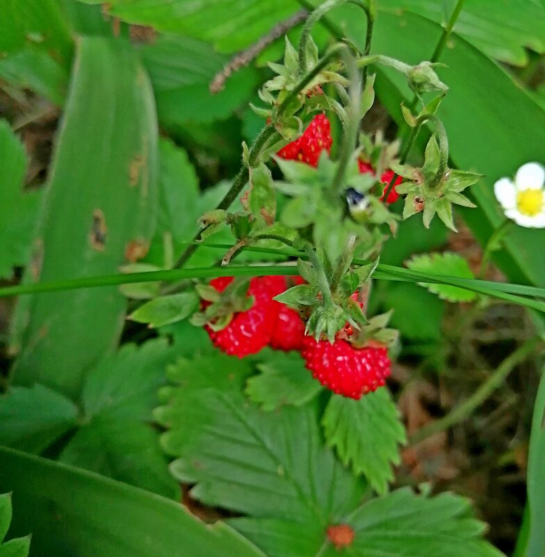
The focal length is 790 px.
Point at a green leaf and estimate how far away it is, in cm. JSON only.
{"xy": [90, 218], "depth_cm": 13.7}
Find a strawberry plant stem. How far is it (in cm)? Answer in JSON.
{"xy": [234, 188], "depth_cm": 10.7}
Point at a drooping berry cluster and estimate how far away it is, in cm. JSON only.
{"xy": [292, 336], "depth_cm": 12.8}
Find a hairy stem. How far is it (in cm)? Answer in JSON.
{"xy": [350, 124], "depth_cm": 8.1}
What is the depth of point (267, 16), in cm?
14.4
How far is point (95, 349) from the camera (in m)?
0.138
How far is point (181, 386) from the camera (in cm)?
13.8
